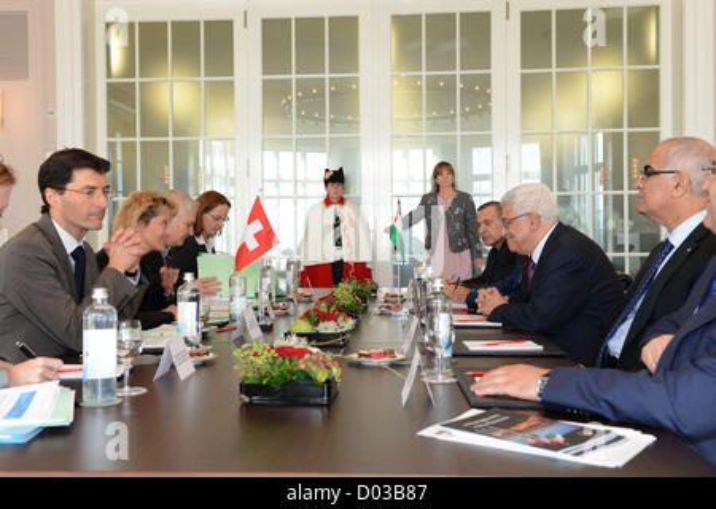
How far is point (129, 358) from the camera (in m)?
1.781
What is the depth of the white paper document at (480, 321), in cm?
315.2
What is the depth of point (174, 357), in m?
1.920
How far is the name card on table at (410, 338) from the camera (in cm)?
194.5
